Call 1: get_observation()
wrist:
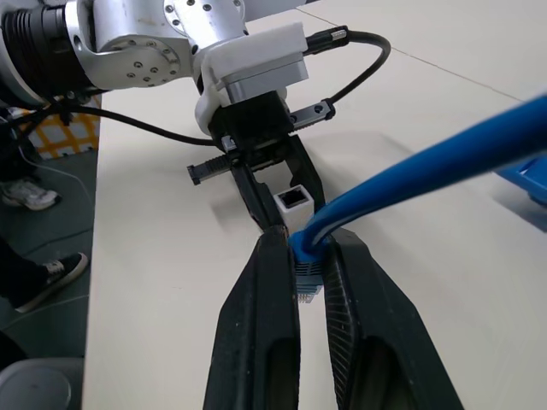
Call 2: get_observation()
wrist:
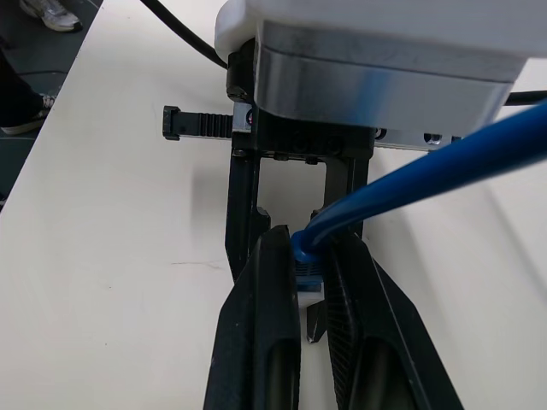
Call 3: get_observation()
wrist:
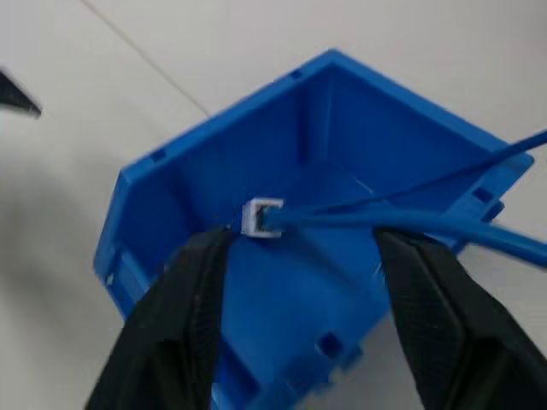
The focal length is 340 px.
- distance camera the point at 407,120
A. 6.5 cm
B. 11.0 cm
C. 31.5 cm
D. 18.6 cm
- D
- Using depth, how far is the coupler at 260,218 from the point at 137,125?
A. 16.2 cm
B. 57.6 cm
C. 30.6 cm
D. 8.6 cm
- A
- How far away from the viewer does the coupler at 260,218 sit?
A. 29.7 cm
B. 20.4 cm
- B
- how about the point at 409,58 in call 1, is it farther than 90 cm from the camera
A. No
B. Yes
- A
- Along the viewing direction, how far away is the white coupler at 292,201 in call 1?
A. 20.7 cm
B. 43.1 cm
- A
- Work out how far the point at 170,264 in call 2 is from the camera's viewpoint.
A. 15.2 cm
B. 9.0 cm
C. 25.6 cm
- A
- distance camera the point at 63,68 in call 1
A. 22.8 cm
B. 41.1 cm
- A
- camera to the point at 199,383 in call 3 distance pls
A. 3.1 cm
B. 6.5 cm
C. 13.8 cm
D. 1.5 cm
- B
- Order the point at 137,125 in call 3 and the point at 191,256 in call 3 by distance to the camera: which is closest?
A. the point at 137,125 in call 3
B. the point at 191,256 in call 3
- B
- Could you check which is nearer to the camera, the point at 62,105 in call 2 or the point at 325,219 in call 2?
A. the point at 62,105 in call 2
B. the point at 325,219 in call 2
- B
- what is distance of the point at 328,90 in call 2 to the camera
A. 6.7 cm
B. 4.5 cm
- A
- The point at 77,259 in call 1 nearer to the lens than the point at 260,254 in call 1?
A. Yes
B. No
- B
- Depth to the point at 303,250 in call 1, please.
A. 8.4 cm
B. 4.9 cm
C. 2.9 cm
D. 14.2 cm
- A
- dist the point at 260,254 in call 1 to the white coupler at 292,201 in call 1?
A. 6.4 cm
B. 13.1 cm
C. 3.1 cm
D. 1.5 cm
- B
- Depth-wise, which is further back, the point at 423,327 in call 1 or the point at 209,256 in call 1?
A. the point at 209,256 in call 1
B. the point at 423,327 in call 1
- A
